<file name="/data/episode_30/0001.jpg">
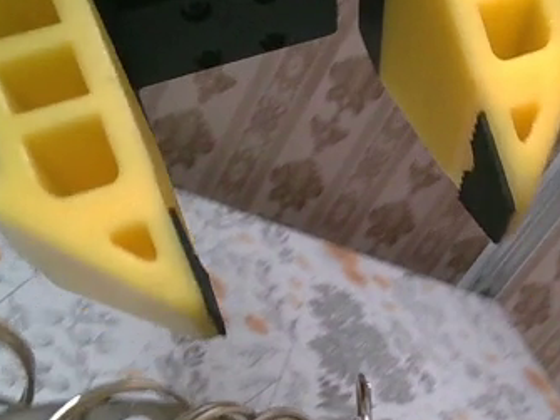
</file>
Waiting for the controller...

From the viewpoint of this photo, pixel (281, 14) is 0.155m away.
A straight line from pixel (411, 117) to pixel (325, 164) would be 0.639m long.
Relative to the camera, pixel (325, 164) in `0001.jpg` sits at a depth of 0.772m.
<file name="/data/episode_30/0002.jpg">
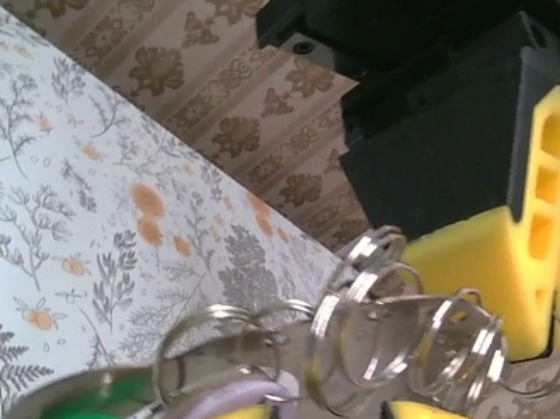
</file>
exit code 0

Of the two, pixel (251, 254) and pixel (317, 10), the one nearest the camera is pixel (317, 10).
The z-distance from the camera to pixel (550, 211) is 0.121m.
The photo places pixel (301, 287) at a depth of 0.692m.
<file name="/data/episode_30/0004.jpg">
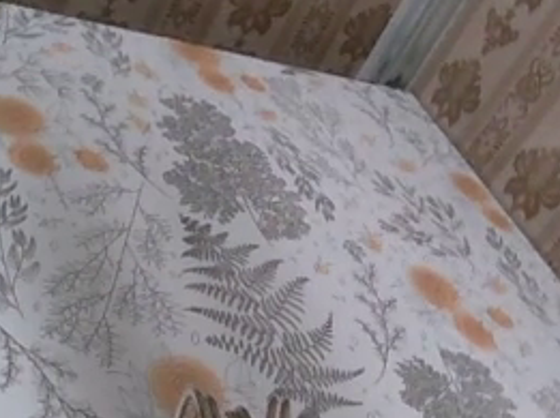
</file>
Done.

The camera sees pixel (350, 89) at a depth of 0.793m.
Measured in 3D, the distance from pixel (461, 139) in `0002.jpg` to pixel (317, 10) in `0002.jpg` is 0.046m.
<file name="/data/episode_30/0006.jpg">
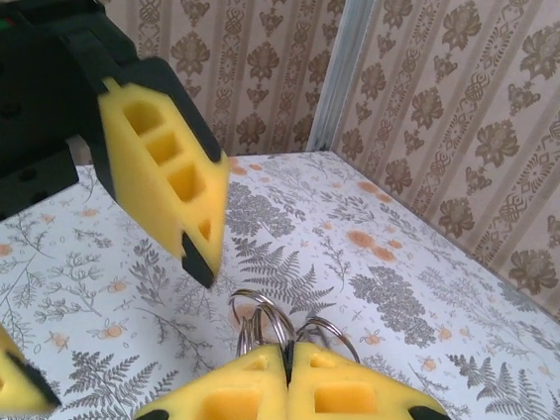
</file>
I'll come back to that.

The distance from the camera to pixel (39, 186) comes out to 0.146m.
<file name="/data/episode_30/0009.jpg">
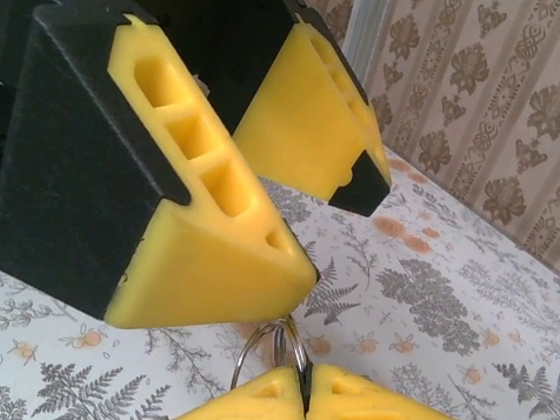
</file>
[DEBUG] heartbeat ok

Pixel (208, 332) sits 0.377m from the camera.
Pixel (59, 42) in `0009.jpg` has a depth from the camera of 0.072m.
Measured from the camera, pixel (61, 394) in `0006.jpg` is 0.296m away.
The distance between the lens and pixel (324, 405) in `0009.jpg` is 0.073m.
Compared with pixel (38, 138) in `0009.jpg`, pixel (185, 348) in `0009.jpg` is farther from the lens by 0.280m.
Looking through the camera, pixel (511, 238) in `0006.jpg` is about 0.580m away.
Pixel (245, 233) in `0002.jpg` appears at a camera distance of 0.659m.
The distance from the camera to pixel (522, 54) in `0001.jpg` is 0.108m.
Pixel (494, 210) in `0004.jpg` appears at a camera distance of 0.732m.
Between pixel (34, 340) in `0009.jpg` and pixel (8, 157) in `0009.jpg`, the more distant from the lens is pixel (34, 340) in `0009.jpg`.
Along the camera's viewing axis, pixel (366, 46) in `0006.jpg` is 0.778m out.
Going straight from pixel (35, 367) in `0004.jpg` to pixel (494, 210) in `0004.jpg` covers 0.467m.
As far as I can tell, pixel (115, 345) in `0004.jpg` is 0.411m from the camera.
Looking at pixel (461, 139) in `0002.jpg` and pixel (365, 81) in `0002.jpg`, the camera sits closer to pixel (461, 139) in `0002.jpg`.
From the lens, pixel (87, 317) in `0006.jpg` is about 0.360m away.
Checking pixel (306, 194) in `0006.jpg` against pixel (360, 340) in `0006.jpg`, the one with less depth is pixel (360, 340) in `0006.jpg`.
